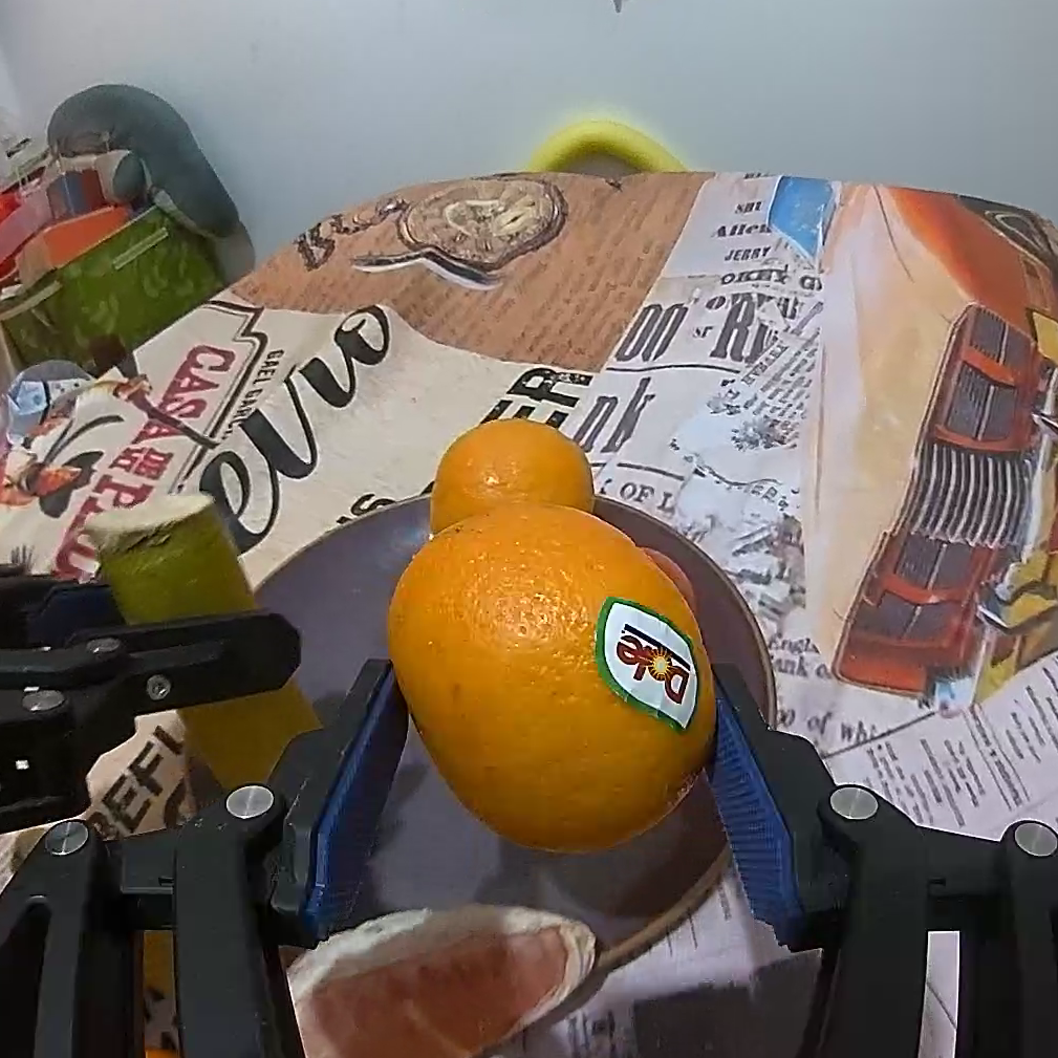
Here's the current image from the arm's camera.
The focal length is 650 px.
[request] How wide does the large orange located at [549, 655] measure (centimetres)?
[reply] Somewhere near 4.5 centimetres.
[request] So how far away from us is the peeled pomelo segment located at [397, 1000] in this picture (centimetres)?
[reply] About 11.1 centimetres from the camera.
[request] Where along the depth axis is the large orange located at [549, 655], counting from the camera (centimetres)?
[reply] It's 8.6 centimetres away.
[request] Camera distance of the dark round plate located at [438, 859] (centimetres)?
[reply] Looks like 17.1 centimetres.
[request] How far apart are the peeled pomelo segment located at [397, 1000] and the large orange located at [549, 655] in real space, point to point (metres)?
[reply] Somewhere around 0.097 metres.
